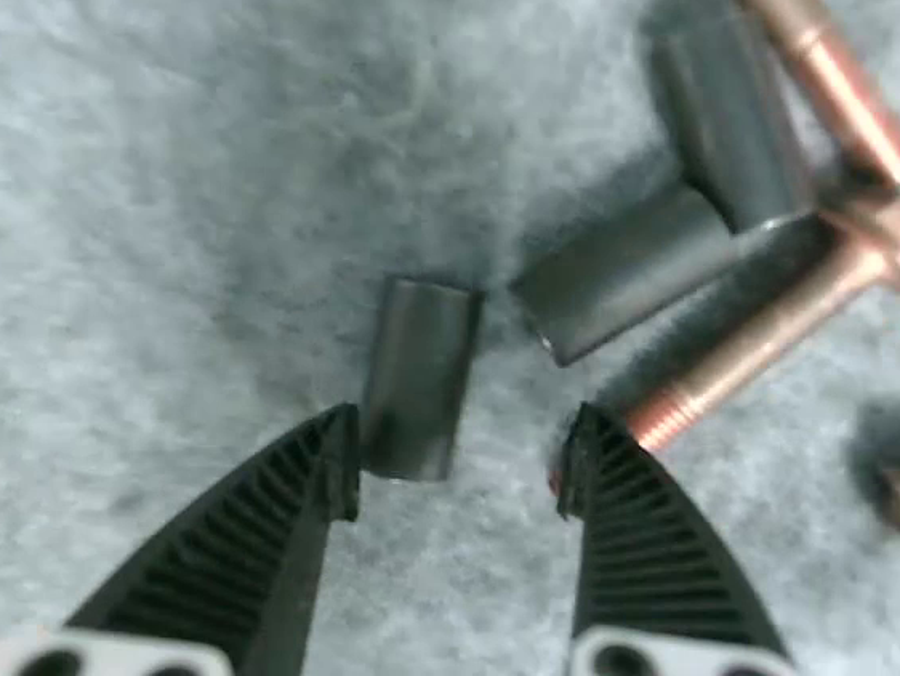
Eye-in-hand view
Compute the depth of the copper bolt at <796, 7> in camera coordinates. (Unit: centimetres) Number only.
12
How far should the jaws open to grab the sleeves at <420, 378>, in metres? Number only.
0.02
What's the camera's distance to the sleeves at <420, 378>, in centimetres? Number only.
12
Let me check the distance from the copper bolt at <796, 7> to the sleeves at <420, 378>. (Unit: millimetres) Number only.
86
